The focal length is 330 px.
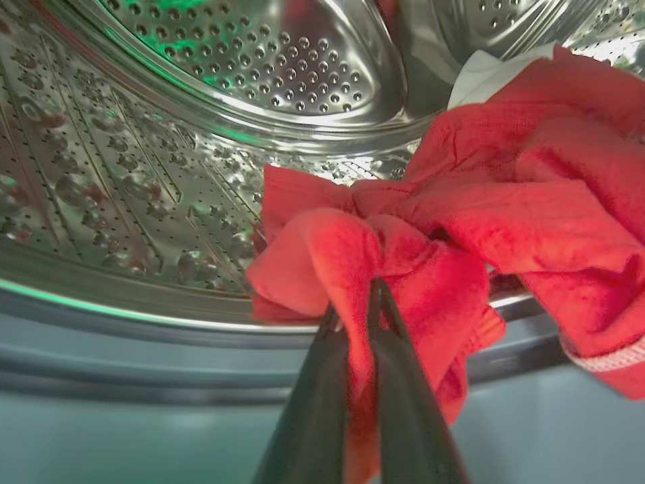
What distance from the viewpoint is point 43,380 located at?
120mm

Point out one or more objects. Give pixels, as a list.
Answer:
- drum (254, 67)

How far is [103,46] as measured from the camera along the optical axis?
1.061ft

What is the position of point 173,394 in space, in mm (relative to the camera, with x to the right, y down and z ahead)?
(-57, 59, 129)

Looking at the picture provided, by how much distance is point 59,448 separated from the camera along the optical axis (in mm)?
108

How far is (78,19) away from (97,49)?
0.091 ft

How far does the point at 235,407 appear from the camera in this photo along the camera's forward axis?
13.2 cm

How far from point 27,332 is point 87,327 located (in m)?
0.018

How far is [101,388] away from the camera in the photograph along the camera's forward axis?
0.125 metres

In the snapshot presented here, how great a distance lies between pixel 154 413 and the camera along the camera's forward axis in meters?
0.123

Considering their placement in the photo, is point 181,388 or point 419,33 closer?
point 181,388

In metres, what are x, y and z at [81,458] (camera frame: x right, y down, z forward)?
(-0.079, 0.071, 0.108)

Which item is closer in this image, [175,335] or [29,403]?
[29,403]

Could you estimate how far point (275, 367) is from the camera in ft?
0.448

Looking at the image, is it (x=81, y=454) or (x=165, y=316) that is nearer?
(x=81, y=454)

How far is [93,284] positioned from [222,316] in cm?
5.6

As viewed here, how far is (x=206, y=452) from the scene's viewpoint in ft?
0.388
